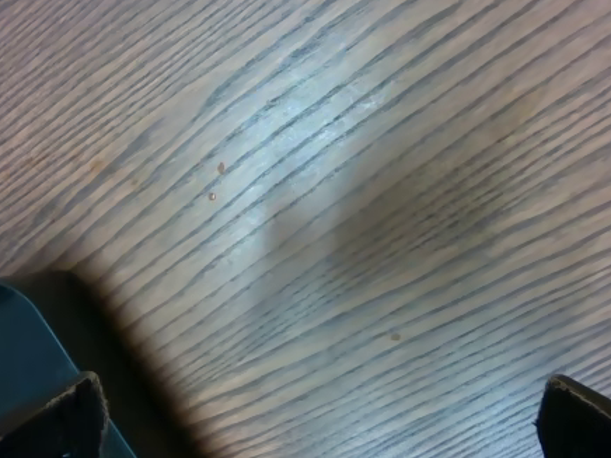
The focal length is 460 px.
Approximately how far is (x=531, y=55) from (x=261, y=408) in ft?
0.680

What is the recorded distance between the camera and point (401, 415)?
0.223 m

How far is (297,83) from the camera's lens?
202 mm

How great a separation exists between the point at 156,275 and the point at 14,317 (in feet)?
0.262

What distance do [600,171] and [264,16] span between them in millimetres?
161

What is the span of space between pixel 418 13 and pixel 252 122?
0.085 m

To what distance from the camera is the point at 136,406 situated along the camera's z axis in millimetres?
217

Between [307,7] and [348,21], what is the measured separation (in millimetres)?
19

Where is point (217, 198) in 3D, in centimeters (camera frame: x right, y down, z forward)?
(-4.1, -1.4, 21.5)

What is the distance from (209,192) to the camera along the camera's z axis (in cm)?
21.5

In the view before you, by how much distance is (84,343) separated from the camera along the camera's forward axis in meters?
0.207

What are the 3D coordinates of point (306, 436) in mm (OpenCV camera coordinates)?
(0, 106, 232)

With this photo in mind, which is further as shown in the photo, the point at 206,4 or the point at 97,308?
the point at 97,308

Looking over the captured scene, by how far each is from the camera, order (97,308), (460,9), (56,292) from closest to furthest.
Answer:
(460,9), (56,292), (97,308)

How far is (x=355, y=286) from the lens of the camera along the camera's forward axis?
215 millimetres

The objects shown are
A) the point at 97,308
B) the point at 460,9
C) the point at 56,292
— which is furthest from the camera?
the point at 97,308

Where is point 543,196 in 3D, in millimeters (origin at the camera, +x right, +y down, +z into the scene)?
(105, -14, 197)

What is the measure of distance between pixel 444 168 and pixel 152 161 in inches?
5.31

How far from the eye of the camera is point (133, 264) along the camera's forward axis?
0.742 ft

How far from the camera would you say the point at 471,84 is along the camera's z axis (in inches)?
7.60

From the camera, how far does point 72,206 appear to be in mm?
225

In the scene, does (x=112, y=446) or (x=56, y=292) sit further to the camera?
(x=112, y=446)

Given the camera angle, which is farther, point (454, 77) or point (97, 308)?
point (97, 308)
